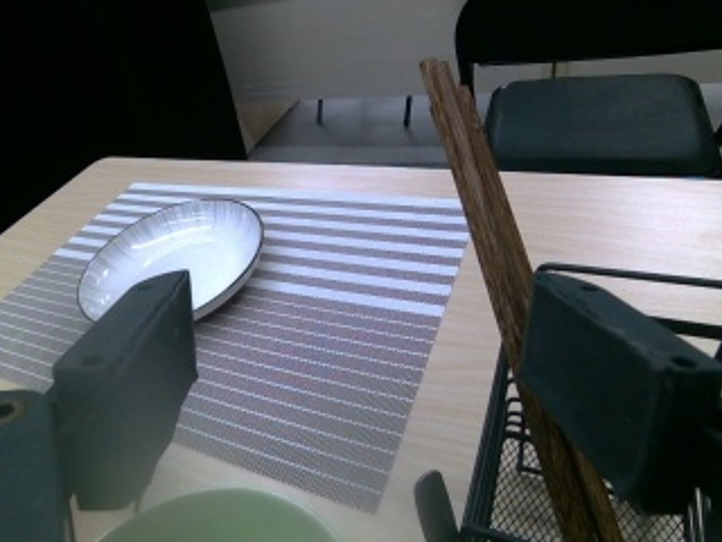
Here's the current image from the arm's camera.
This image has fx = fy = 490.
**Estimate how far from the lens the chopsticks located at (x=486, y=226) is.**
0.184 meters

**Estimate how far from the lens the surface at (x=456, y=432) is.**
0.307 meters

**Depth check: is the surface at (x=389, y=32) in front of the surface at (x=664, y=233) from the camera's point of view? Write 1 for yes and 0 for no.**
0

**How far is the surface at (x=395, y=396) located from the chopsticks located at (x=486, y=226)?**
0.179 meters

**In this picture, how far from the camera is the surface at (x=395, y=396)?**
0.331 meters

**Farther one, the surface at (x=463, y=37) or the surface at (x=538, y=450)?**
the surface at (x=463, y=37)

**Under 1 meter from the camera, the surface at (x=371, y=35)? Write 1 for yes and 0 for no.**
0

